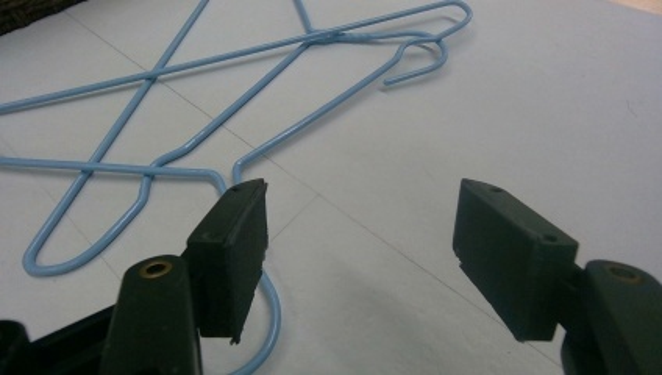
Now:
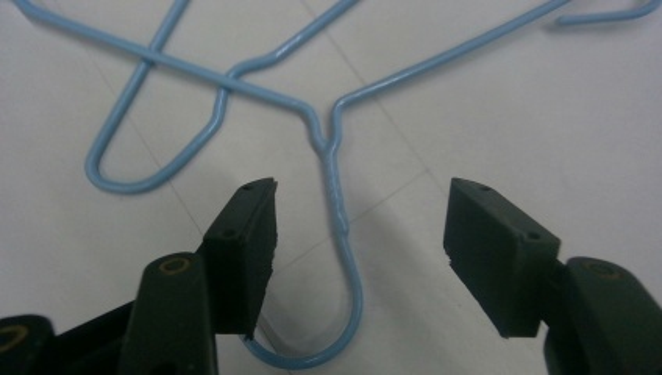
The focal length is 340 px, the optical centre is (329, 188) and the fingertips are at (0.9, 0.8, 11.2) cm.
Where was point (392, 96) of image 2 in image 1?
[279, 153]
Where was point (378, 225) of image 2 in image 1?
[287, 244]
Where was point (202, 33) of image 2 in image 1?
[130, 146]
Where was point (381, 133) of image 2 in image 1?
[275, 178]
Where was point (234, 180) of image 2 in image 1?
[159, 241]
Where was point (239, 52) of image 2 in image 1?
[159, 152]
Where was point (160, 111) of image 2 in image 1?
[94, 205]
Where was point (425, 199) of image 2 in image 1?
[323, 216]
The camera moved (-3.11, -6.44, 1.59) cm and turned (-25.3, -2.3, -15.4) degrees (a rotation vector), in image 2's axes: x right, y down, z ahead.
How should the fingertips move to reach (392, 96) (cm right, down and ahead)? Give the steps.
In image 1: (279, 153)
Lens distortion: small
Corrected for the turn = (279, 153) rotated by (25.3, 2.3, 15.4) degrees = (321, -28)
Disparity in y = -28 - 96 = -124 px
Pixels from centre = -28 - 188 = -216 px
Depth = (focal length × move down - pixels from centre × move ahead) / disparity = (340 × (-6.44) - (-216) × 1.59) / (-124) = (-2189.6 - (-343.44)) / (-124) = -1846.16 / (-124) = 14.9 cm
Right of the camera = (x - centre x) × depth / focal length = (392 - 329) × 14.9 / 340 = 2.8 cm
Down from the camera = (y - centre y) × depth / focal length = (96 - 188) × 14.9 / 340 = -4.0 cm
From the fingertips = (right, down, depth) - fingertips = (2.8, -4.0, 14.9) - (0.9, 0.8, 11.2) = (1.9, -4.8, 3.7) cm
Between the fingers? no
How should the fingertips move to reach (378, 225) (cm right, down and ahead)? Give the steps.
In image 1: (287, 244)
Lens distortion: small
Corrected for the turn = (287, 244) rotated by (25.3, 2.3, 15.4) degrees = (307, 81)
Disparity in y = 81 - 225 = -144 px
Pixels from centre = 81 - 188 = -107 px
Depth = (focal length × move down - pixels from centre × move ahead) / disparity = (340 × (-6.44) - (-107) × 1.59) / (-144) = (-2189.6 - (-170.13)) / (-144) = -2019.47 / (-144) = 14.0 cm
Right of the camera = (x - centre x) × depth / focal length = (378 - 329) × 14.0 / 340 = 2.0 cm
Down from the camera = (y - centre y) × depth / focal length = (225 - 188) × 14.0 / 340 = 1.5 cm
From the fingertips = (right, down, depth) - fingertips = (2.0, 1.5, 14.0) - (0.9, 0.8, 11.2) = (1.1, 0.7, 2.8) cm
Between the fingers? no
